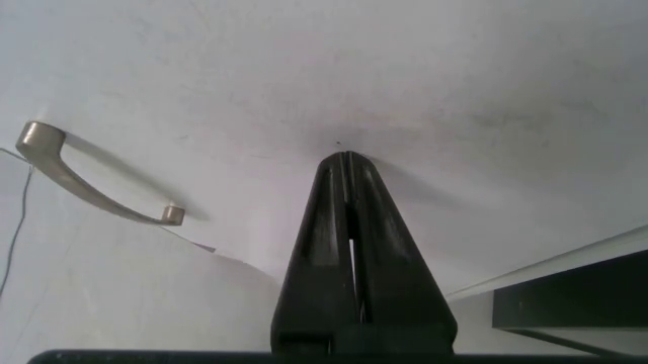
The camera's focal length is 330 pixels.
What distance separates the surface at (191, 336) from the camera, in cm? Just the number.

85.5

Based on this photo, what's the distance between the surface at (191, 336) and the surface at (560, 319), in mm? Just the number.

806

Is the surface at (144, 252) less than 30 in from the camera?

no

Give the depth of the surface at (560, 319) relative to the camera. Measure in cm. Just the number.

49.7

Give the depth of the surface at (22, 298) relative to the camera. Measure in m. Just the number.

0.979

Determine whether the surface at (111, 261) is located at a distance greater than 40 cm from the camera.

yes

